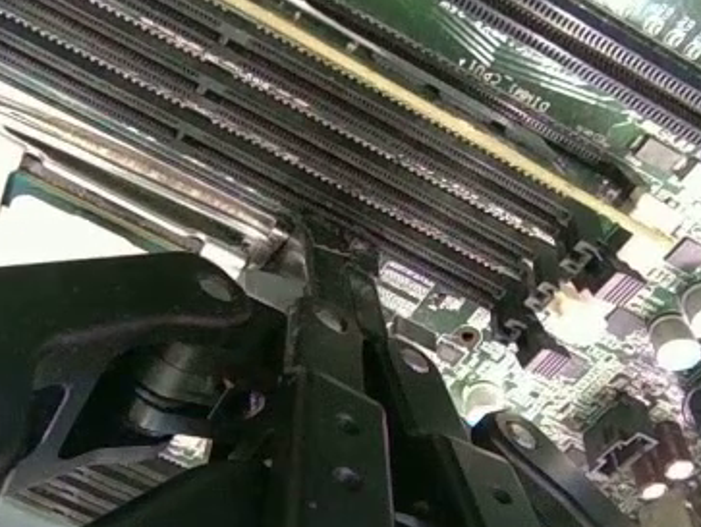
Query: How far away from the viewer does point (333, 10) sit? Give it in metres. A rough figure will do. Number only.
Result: 0.13
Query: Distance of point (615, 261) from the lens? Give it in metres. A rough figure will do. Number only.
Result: 0.14
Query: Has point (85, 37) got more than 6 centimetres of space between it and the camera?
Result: Yes.
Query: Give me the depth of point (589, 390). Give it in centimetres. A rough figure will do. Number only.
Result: 17
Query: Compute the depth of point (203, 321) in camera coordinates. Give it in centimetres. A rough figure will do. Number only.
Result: 10
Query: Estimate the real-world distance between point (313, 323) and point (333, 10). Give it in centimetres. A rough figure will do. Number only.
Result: 5
